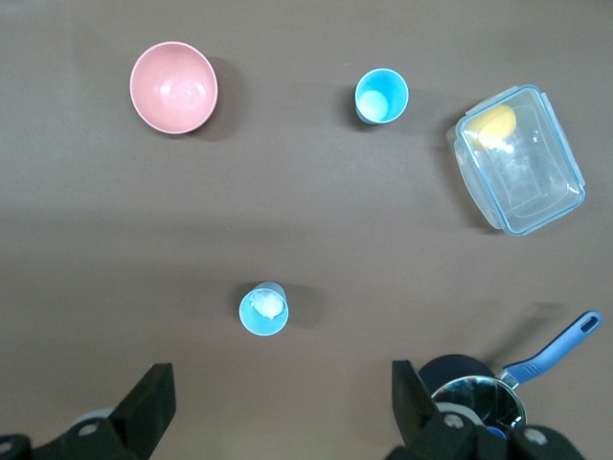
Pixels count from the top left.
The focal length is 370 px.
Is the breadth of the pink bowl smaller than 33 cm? Yep.
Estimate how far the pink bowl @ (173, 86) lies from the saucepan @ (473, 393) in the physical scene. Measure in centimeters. distance from the saucepan to the pink bowl is roughly 69.2 cm
